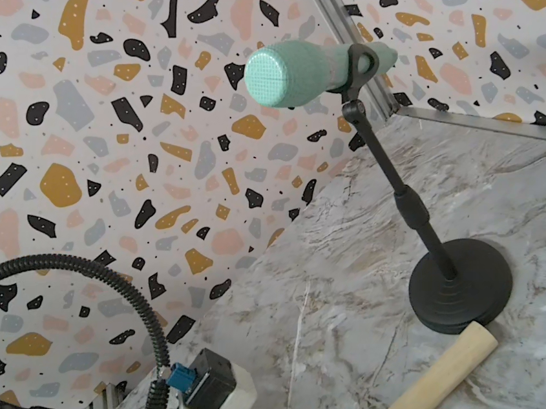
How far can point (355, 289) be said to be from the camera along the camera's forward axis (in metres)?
0.595

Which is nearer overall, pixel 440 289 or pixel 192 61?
pixel 440 289

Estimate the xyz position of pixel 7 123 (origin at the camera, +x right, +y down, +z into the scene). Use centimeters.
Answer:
(-39.1, -11.3, 66.8)

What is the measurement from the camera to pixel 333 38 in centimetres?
81.6

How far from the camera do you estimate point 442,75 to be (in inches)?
27.67

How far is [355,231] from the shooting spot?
26.54 inches

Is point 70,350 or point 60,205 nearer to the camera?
point 60,205

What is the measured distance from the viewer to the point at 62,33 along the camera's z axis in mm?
664

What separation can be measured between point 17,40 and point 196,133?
0.287 metres

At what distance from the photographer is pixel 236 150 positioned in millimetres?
809

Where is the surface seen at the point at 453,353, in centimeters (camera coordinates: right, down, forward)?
(18.1, 13.8, 42.6)

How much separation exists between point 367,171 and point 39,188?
0.537 metres

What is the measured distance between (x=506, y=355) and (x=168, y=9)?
2.142ft

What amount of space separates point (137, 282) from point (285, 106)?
23.17 inches

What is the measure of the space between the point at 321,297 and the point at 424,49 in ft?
1.345

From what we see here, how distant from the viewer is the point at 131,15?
2.263 feet

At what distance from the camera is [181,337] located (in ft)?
2.810

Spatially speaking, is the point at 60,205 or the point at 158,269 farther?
the point at 158,269

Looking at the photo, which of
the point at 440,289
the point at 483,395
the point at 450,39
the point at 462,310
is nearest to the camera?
the point at 483,395

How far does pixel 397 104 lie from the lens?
0.867 metres

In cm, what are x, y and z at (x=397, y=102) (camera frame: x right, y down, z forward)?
(25.5, -19.4, 86.7)

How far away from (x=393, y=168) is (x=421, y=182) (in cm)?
27.0

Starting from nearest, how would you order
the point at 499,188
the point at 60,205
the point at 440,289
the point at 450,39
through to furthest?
the point at 440,289 < the point at 499,188 < the point at 450,39 < the point at 60,205
